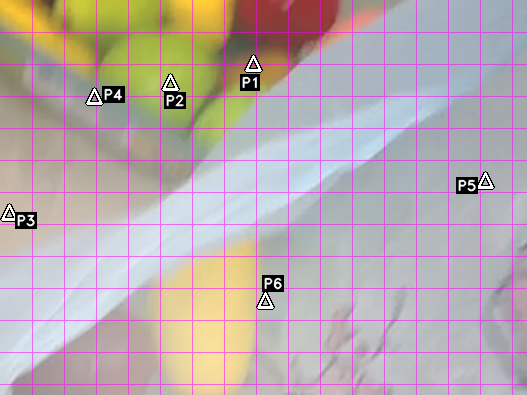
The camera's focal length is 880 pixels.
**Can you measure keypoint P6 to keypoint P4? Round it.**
15 cm

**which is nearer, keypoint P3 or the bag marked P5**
the bag marked P5

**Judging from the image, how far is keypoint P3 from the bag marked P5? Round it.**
31 cm

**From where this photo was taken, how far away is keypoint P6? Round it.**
51 cm

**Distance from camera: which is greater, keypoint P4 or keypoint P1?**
keypoint P1

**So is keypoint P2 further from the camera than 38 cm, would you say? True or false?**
true

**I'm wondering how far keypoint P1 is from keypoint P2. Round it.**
8 cm

